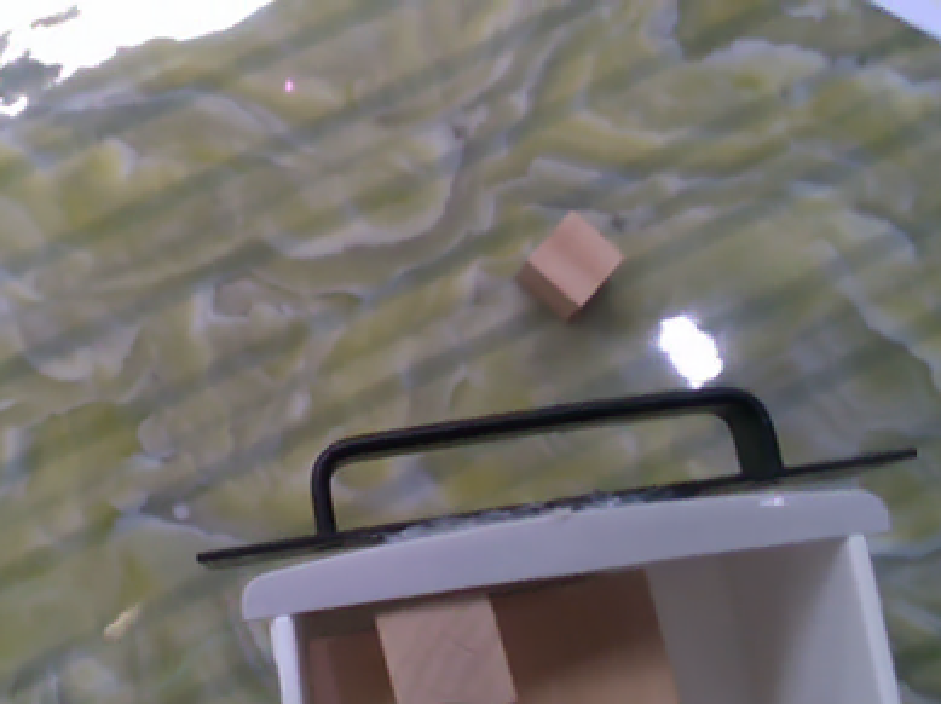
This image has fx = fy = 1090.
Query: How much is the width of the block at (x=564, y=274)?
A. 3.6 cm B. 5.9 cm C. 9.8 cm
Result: A.
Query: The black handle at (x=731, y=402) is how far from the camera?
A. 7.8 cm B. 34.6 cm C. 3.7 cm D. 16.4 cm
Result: B.
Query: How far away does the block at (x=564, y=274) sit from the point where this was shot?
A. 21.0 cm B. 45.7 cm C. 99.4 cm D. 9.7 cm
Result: B.
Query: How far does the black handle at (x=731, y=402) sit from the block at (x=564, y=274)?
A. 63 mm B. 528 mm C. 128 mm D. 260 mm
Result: C.
